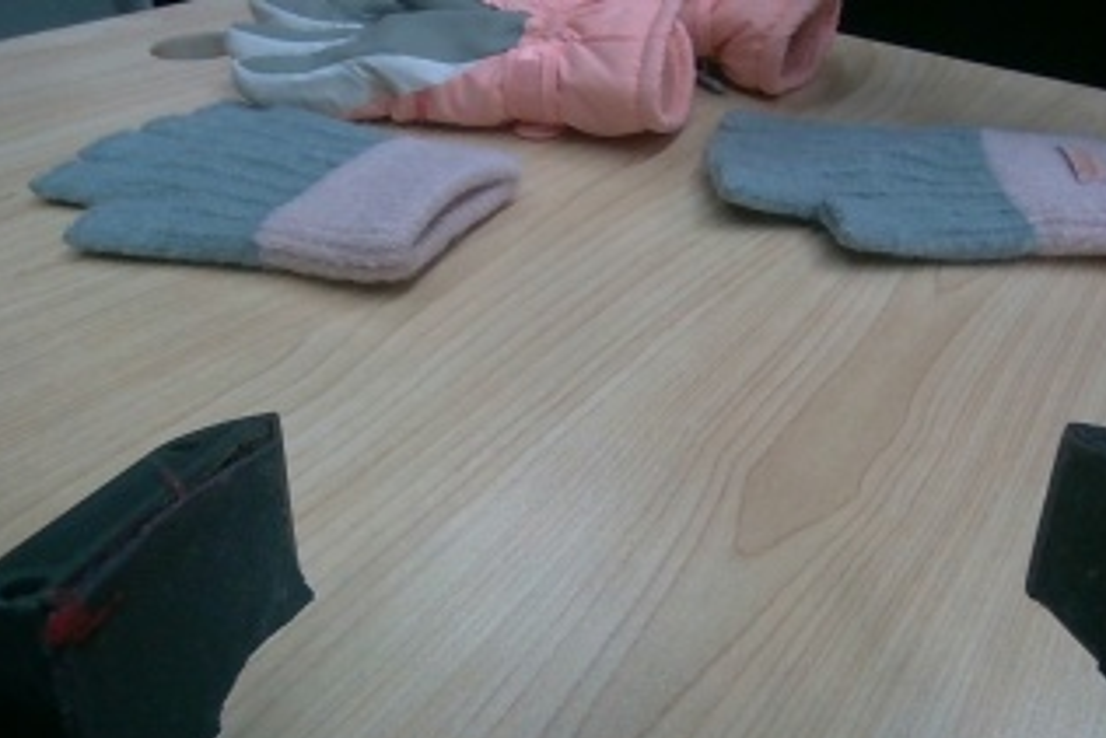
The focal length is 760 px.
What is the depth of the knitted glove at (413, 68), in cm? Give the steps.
Physical size ≈ 18.6 cm
Edges: (236, 68), (691, 68)
Apparent size = 691 - 236 = 455 px
Distance = focal length · physical size / apparent size = 760 · 18.6 / 455 = 31.1 cm
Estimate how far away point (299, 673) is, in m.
0.14
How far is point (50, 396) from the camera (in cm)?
18.8
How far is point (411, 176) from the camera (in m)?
0.24
